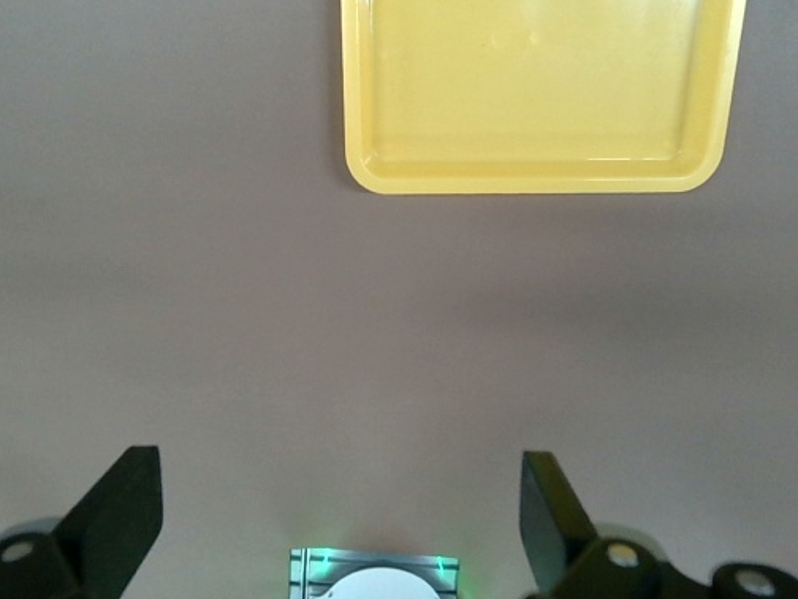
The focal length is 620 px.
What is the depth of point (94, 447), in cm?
66.5
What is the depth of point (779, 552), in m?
0.705
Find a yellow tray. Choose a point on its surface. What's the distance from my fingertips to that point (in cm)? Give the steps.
Where the fingertips would meet: pixel (346, 461), depth ≈ 16.4 cm
Yellow tray: pixel (548, 179), depth ≈ 55.3 cm
Ahead = object depth - fingertip depth = 55.3 - 16.4 = 38.9 cm
Right of the fingertips ≈ 15.6 cm
Down from the fingertips ≈ -11.3 cm
Distance = √(ahead² + right² + down²) = √(38.9² + 15.6² + (-11.3)²) = 43.4 cm
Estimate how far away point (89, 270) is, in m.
0.603
